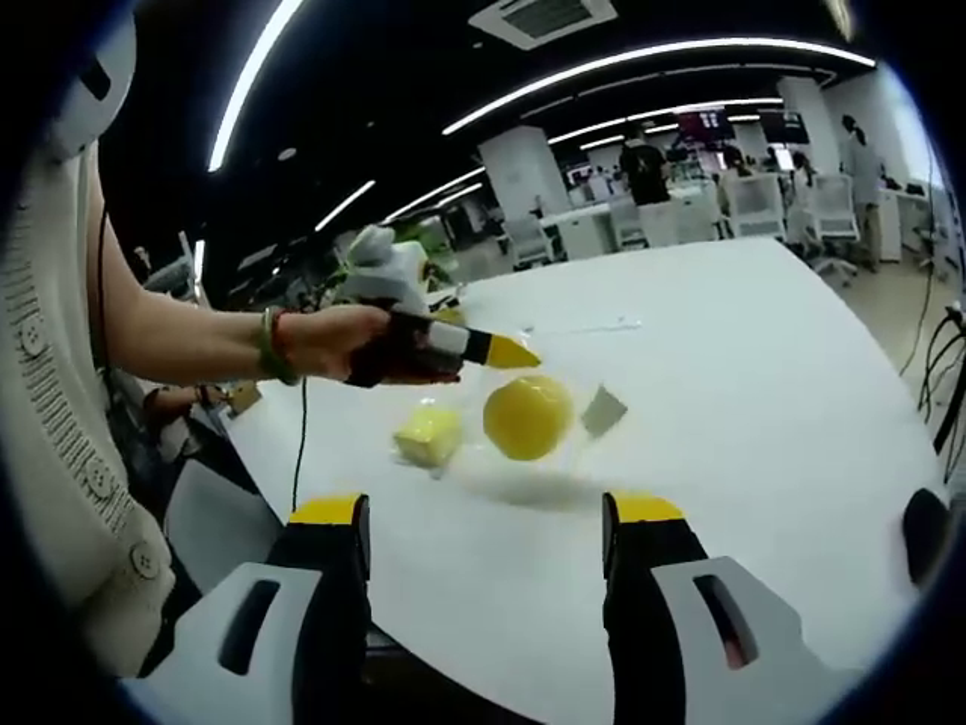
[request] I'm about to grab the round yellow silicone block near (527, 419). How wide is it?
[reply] 3.2 inches
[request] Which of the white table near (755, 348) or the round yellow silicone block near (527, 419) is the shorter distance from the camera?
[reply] the round yellow silicone block
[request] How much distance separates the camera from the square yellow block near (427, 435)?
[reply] 15.7 inches
